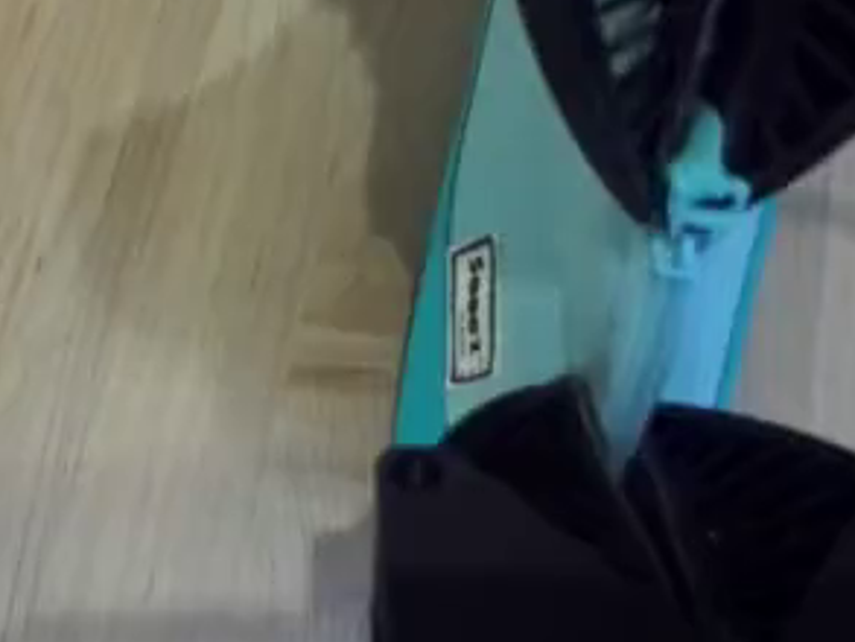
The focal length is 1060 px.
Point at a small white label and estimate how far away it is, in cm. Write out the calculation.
Pixel: (477, 316)
Edges: (472, 240), (472, 380)
Apparent size = 380 - 240 = 140 px
True size ≈ 2.9 cm
Depth = focal length · true size / apparent size = 1060 · 2.9 / 140 = 22.0 cm
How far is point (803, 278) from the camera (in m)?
0.295
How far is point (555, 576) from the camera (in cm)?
13.7
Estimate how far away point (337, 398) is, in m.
0.277
